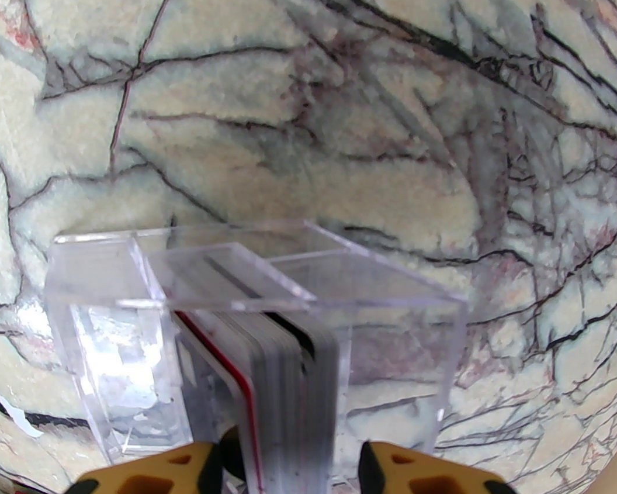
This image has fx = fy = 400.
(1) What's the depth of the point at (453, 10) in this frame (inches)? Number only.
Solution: 4.8
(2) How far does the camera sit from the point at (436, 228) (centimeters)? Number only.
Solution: 14.8
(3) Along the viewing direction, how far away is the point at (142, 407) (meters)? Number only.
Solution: 0.145
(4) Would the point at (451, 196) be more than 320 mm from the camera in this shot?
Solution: No
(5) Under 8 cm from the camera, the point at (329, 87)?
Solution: No
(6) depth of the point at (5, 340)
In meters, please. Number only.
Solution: 0.124
